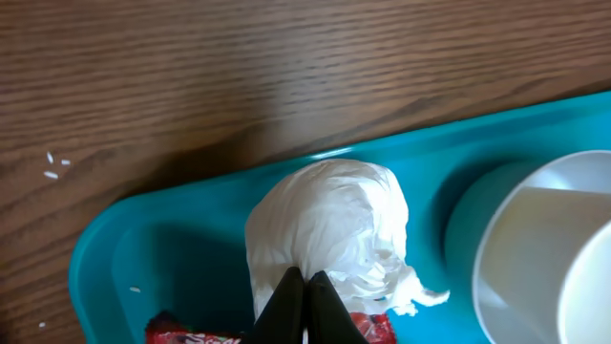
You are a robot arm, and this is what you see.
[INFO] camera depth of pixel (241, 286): 18cm
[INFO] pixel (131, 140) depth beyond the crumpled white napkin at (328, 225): 8cm
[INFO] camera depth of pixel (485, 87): 19cm
